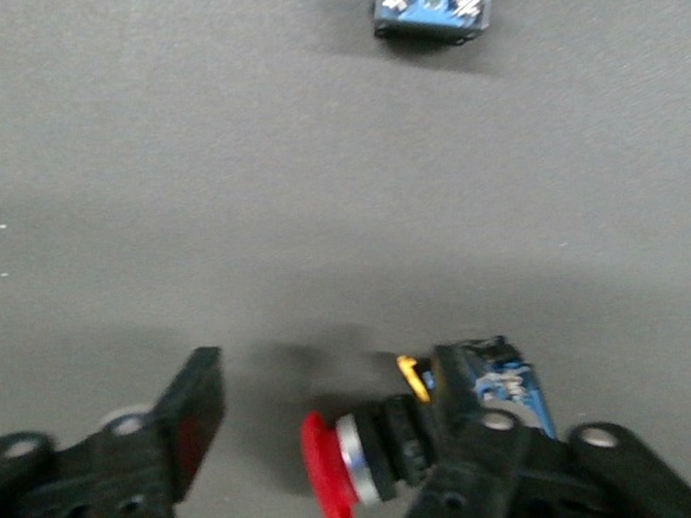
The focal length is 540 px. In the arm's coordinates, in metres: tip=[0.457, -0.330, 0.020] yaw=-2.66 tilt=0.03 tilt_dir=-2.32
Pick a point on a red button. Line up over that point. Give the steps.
Red button: at (328, 481)
Where the gripper would land: (331, 357)
Offset right in the picture ~ -0.001 m
Offset up in the picture ~ -0.028 m
Picture right, in the arm's axes = (cos(yaw), sin(yaw)) = (cos(-2.66), sin(-2.66)) = (-0.886, -0.463)
Picture up, in the arm's axes = (-sin(yaw), cos(yaw)) = (0.463, -0.886)
Move = offset right * picture right + offset up * picture up = -0.001 * (-0.886, -0.463) + (-0.028) * (0.463, -0.886) = (-0.012, 0.025) m
New position = tip + move = (0.457, -0.330) + (-0.012, 0.025) = (0.445, -0.305) m
Length of the move = sqrt((-0.012)**2 + 0.025**2) = 0.028 m
Lined up before moving (within 0.02 m)? 0.028 >= 0.02, so no
